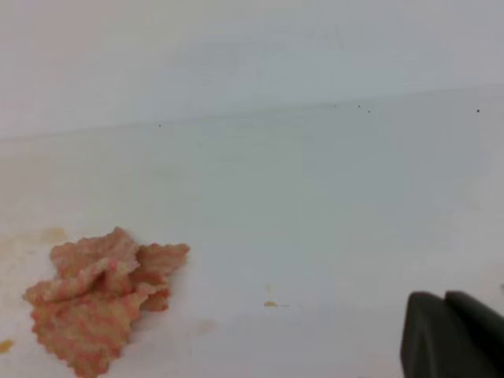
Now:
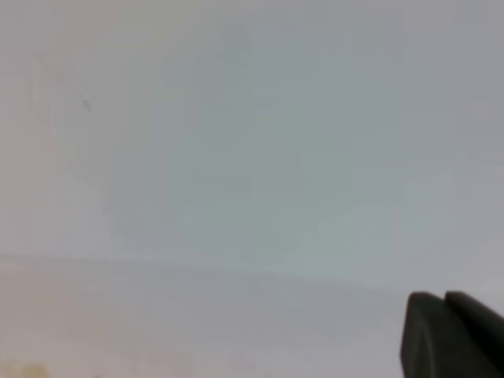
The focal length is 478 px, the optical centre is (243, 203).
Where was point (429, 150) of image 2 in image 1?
out of view
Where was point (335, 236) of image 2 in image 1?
[346, 57]
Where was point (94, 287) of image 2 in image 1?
[104, 157]
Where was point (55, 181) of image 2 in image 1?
[34, 54]
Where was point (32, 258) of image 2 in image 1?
[37, 141]
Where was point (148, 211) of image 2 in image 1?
[139, 69]
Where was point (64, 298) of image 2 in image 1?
[77, 172]
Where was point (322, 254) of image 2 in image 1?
[334, 80]
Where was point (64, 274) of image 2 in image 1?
[71, 150]
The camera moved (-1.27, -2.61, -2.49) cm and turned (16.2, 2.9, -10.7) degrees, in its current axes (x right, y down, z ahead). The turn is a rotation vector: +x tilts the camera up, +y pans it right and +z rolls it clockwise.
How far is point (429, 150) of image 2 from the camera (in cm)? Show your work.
Same point in image 1: out of view, so can't triangulate
Estimated depth ≈ 53.9 cm
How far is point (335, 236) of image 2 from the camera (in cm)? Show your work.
Same point in image 1: (346, 57)
Lens distortion: small
With the camera's turn undone = (346, 57) rotated by (-16.2, -2.9, 10.7) degrees = (329, 215)
Shift in y = 215 − 236 = -21 px
Pixels from centre = 215 − 203 = 12 px
Depth = (focal length × move down − pixels from centre × move ahead) / shift = (478 × (-2.61) − 12 × (-2.49)) / (-21) = (-1247.58 − (-29.88)) / (-21) = -1217.7 / (-21) = 58.0 cm
